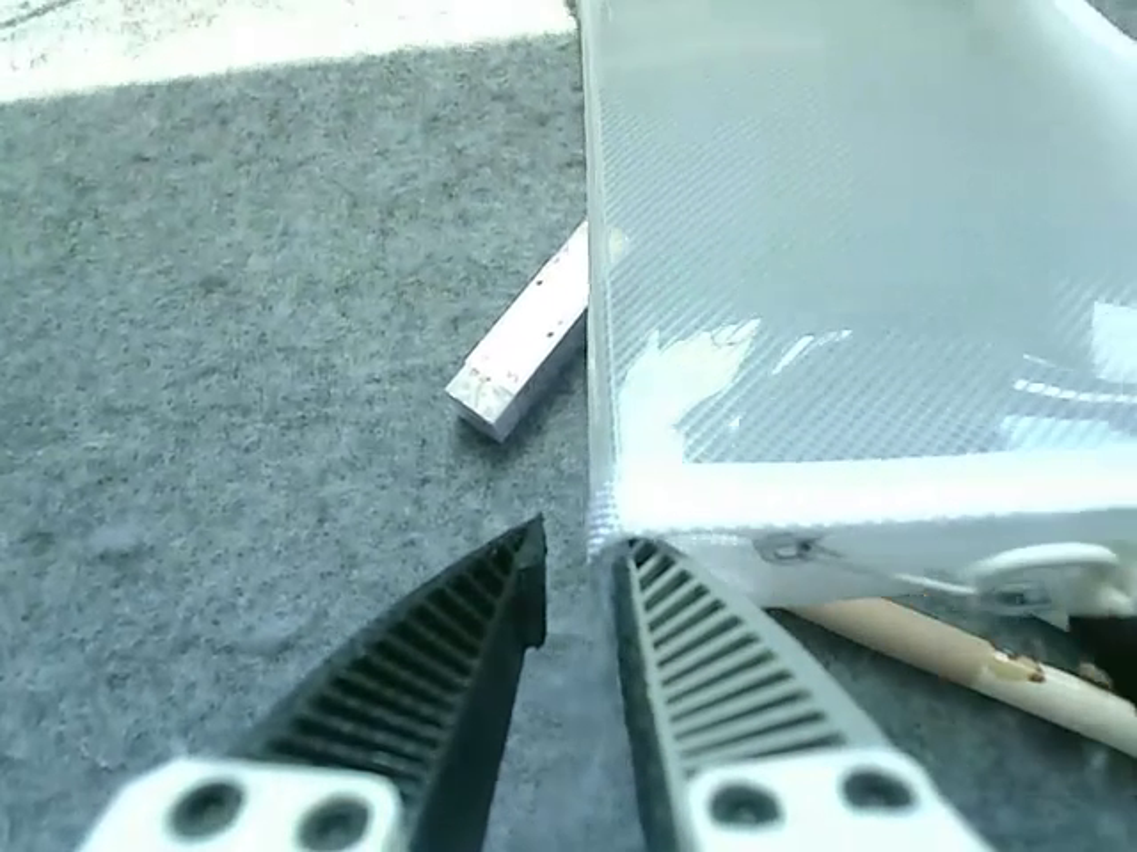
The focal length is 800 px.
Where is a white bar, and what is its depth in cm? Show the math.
Pixel: (524, 339)
Edge pixels: (468, 421), (587, 278)
Apparent span = √((587 - 468)² + (421 - 278)²) = 186 px
Actual span ≈ 4.6 cm
Depth = focal length × actual span / apparent span = 800 × 4.6 / 186 = 19.8 cm
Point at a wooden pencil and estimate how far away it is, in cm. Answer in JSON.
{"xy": [960, 648], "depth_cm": 16.3}
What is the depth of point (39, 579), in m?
0.197
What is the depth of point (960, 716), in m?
0.171
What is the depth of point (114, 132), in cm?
24.8
